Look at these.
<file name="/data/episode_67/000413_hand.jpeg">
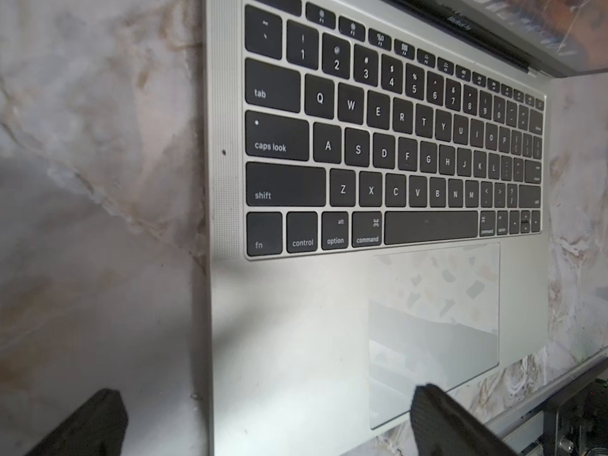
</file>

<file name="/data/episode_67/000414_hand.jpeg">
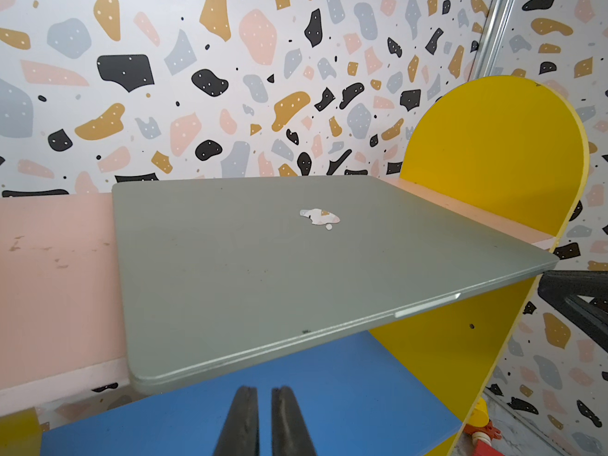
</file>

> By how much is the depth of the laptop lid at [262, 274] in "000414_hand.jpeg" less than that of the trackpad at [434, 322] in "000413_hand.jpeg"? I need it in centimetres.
2.6 cm.
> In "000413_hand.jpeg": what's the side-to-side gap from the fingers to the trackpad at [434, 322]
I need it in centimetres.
10.1 cm to the right.
